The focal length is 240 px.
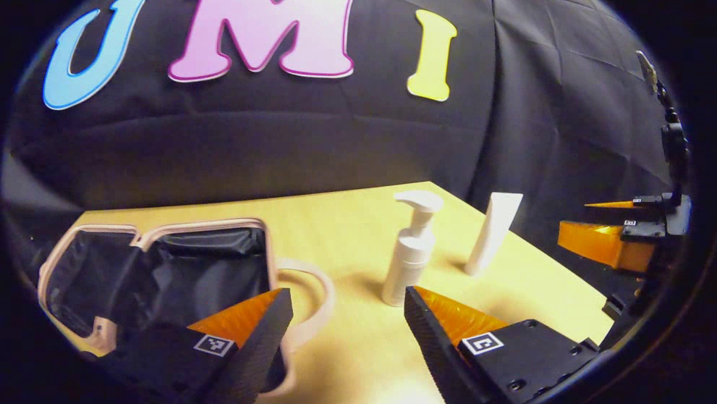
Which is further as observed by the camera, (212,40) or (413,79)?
(413,79)

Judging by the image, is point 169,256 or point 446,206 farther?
point 446,206

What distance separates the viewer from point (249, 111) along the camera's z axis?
0.389m

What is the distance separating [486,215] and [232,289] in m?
0.400

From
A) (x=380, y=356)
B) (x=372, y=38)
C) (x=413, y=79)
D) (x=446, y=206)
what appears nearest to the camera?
(x=380, y=356)

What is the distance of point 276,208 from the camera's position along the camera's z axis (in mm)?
544

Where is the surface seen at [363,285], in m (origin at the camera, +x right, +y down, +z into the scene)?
(0.009, 0.151, 0.352)

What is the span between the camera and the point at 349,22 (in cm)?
34.2

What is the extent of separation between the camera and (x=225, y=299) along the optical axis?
26.9 centimetres

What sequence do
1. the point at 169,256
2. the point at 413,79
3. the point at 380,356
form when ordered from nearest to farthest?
the point at 380,356, the point at 169,256, the point at 413,79

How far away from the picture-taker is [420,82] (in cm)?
50.4

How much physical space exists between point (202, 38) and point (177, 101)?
146 mm

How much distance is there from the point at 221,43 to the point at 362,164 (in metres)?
0.471

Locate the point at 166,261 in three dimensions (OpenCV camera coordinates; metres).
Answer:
(-0.329, 0.126, 0.291)

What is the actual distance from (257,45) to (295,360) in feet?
1.818

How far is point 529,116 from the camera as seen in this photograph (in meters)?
0.579

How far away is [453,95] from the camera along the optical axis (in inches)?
22.39

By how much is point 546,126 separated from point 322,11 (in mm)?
753

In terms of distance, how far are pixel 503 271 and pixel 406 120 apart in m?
0.465

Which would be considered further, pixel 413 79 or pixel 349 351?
pixel 413 79

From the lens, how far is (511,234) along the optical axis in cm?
49.7

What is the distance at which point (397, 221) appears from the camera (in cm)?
53.8

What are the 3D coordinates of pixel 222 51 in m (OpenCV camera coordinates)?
(-0.242, -0.299, 0.279)
